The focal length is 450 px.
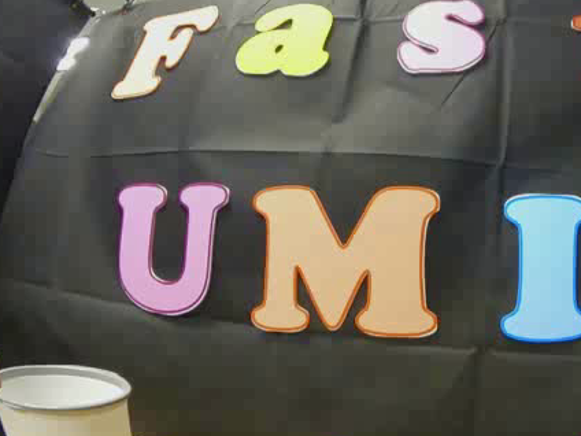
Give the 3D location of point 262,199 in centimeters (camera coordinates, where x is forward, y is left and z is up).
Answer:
(89.5, 5.8, 4.2)

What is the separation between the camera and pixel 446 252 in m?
0.738

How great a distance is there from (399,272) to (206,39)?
0.860 m

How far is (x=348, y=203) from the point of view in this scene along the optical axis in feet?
2.711

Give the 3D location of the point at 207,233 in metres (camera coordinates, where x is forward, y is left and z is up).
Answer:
(0.921, 0.177, -0.033)

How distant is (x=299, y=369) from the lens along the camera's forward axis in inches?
30.93

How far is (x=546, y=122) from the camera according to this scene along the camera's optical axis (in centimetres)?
72.3

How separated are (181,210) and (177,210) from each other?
0.038 ft

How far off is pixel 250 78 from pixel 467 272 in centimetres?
69.1

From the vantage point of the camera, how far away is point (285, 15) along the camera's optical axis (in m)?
1.028

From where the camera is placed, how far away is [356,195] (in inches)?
32.45

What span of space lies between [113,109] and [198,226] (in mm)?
532

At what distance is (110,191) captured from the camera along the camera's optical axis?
3.498 ft

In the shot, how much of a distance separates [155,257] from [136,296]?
11.1 centimetres

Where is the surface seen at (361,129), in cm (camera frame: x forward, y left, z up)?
(85.7, -13.2, 19.9)

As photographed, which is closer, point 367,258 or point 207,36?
point 367,258

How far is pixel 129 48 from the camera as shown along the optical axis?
120.8 centimetres

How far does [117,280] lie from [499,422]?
0.882 metres

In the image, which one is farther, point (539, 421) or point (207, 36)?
point (207, 36)

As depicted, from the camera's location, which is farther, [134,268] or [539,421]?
[134,268]

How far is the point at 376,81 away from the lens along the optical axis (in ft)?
2.883
